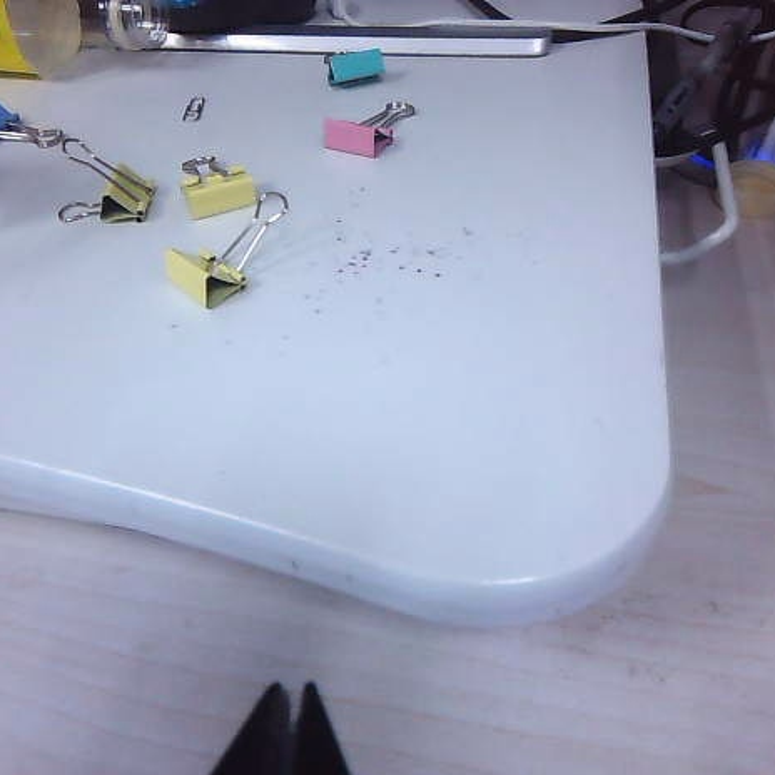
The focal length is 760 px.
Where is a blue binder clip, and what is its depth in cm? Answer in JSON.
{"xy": [364, 65], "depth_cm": 37.1}
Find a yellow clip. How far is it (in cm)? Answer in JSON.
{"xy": [219, 191], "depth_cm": 28.7}
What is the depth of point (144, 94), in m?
0.391
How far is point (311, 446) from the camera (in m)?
0.200
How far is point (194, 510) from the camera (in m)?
0.188
